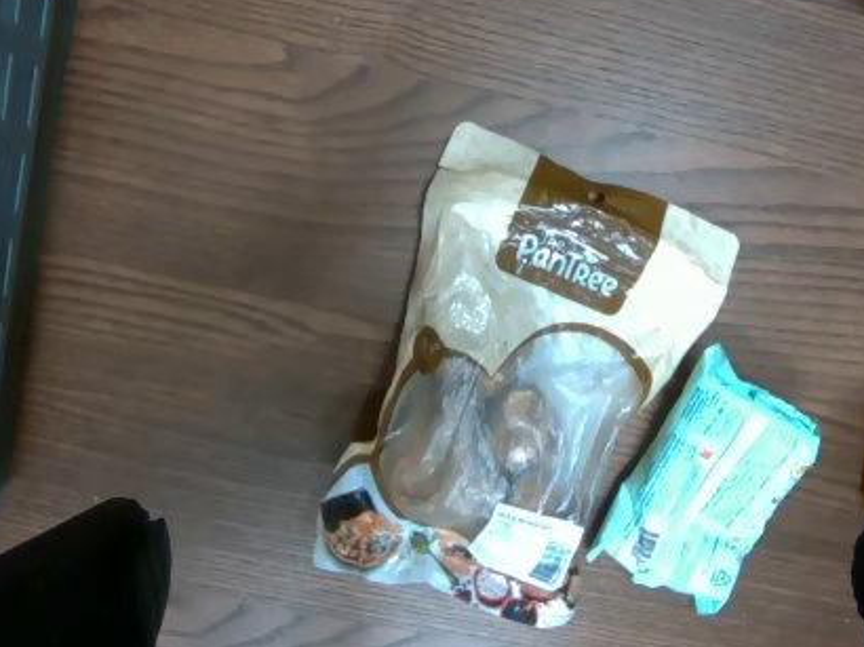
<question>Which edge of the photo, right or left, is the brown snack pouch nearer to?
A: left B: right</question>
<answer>B</answer>
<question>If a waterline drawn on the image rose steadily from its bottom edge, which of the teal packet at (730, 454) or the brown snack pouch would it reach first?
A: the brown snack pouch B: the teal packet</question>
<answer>B</answer>
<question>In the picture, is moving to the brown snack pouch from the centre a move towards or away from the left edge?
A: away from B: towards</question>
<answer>A</answer>
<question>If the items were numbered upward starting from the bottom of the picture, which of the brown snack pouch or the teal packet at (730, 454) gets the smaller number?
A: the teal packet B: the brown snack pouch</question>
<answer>A</answer>
